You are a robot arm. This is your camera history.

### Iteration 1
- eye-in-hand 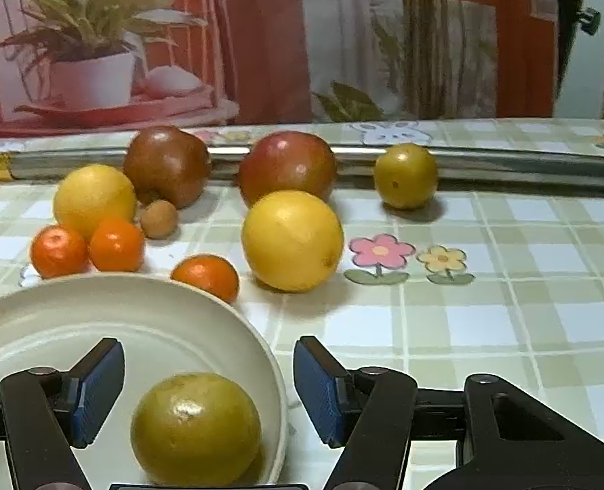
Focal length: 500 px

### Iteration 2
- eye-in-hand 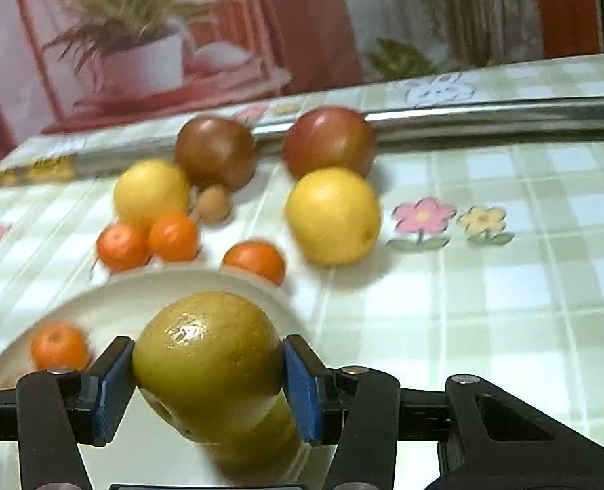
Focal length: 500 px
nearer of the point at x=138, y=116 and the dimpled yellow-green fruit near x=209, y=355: The dimpled yellow-green fruit near x=209, y=355.
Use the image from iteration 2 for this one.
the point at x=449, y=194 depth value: 0.34m.
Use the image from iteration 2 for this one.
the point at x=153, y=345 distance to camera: 0.12m.
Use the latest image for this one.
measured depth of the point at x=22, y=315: 0.35m.
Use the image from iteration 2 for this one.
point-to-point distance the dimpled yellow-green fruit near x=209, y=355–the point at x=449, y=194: 0.26m.
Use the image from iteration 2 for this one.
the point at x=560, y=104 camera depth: 0.35m.
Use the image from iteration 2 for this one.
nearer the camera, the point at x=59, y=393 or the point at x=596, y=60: The point at x=59, y=393.
